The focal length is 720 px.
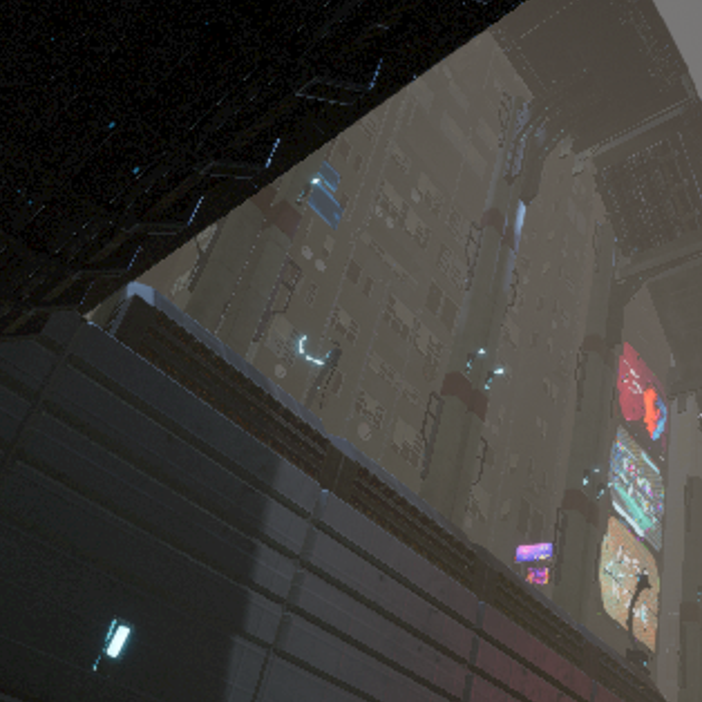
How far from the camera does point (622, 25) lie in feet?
110

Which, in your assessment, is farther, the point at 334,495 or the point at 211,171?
the point at 334,495

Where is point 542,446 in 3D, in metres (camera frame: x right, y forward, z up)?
(10.90, 41.92, -5.69)

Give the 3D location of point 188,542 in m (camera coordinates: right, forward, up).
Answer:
(-2.91, 12.20, -3.42)

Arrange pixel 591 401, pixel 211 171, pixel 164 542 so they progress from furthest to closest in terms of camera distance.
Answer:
pixel 591 401
pixel 164 542
pixel 211 171

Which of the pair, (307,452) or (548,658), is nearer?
(307,452)

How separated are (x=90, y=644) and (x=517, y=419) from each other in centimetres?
3481

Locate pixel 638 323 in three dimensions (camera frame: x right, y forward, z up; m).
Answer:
(22.32, 59.29, 1.74)

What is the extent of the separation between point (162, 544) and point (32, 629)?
8.31ft

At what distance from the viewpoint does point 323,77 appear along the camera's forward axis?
19.1 ft

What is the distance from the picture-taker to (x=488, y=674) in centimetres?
1727

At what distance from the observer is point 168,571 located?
11736 millimetres

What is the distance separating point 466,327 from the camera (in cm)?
2929

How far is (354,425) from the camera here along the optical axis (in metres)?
33.0

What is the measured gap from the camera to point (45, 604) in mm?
10266

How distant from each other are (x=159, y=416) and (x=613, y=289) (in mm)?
32541

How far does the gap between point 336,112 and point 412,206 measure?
33.7m

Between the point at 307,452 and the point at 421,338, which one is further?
the point at 421,338

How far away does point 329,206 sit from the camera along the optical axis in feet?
88.6

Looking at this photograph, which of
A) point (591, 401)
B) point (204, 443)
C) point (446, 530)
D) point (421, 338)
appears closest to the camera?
point (204, 443)

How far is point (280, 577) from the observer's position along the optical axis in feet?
44.1

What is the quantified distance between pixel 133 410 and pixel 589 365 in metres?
28.9

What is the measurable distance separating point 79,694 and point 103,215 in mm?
7447
